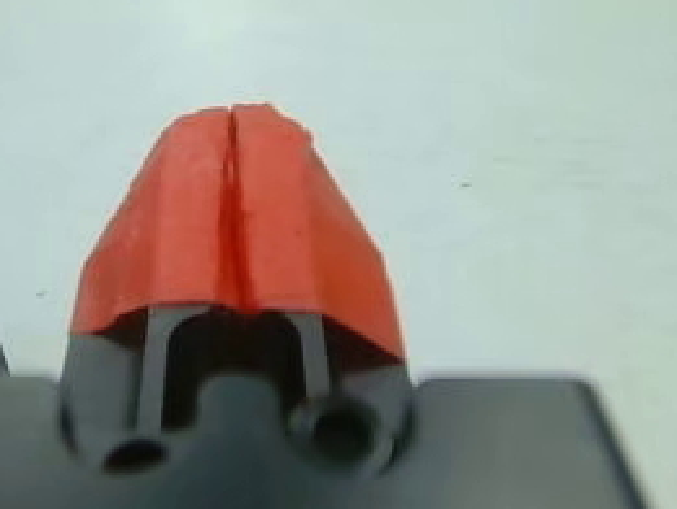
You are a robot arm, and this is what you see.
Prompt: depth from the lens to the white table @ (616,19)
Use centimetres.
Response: 37 centimetres

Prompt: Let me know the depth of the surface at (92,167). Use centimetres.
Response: 29 centimetres

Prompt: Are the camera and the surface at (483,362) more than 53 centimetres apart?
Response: no

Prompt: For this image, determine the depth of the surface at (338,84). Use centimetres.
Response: 34 centimetres

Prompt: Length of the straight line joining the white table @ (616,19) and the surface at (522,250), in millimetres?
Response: 179 millimetres

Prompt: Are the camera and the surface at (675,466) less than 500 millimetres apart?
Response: yes

